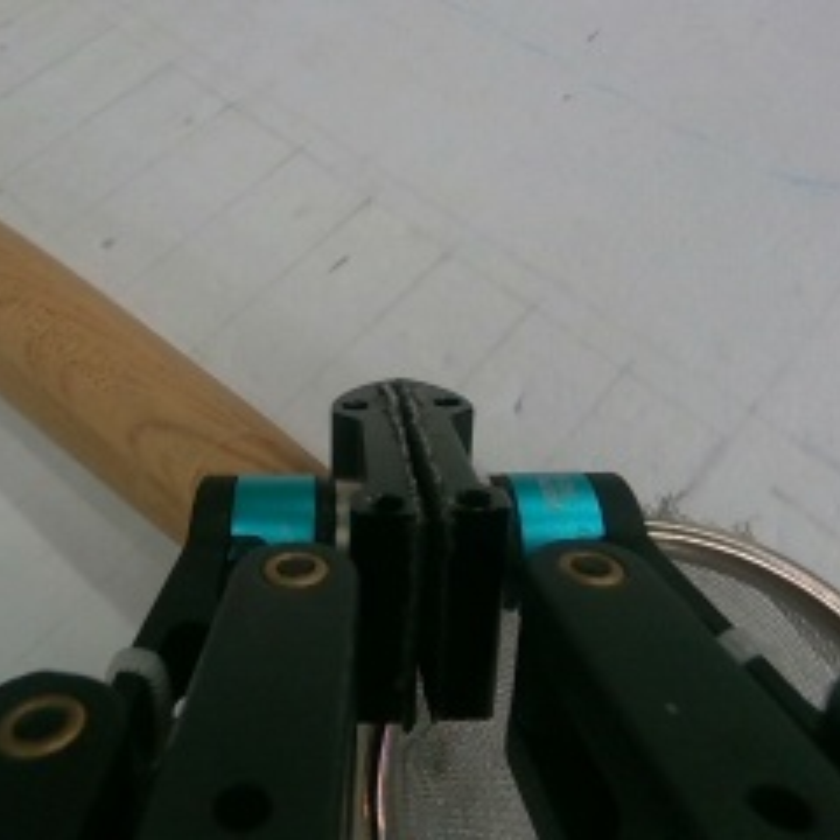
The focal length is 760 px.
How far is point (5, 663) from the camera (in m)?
0.11
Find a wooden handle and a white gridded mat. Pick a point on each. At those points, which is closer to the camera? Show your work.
Wooden handle: at (29, 344), depth: about 12.5 cm
White gridded mat: at (708, 211), depth: about 15.0 cm
Depths: 12.5 < 15.0
Answer: wooden handle
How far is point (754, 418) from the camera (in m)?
0.13
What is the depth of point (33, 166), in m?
0.16
